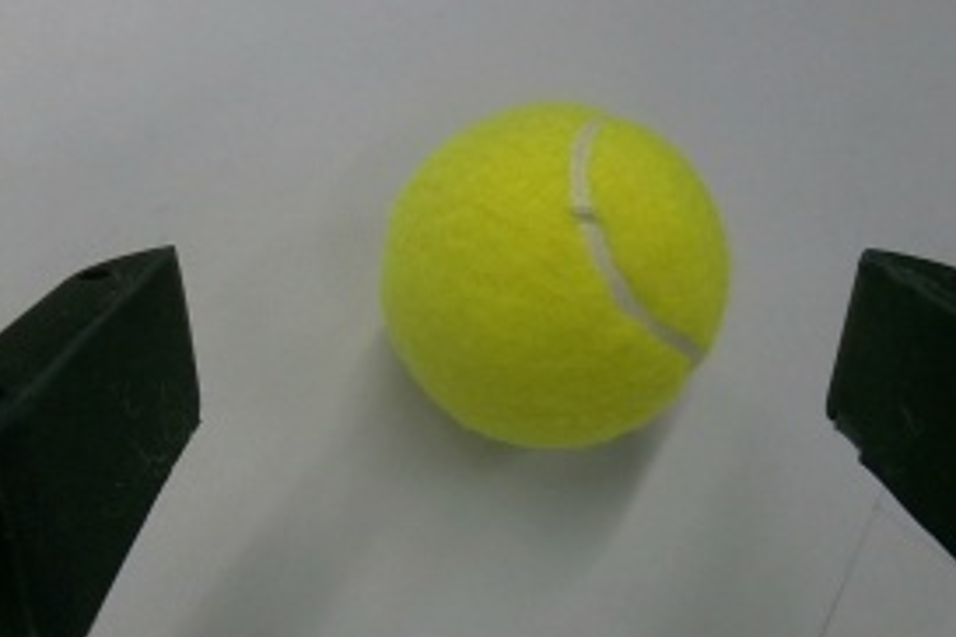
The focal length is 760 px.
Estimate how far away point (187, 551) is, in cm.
14.4
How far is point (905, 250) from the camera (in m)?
0.223
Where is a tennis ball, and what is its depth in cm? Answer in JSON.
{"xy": [558, 278], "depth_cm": 12.0}
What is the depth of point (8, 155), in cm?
17.6
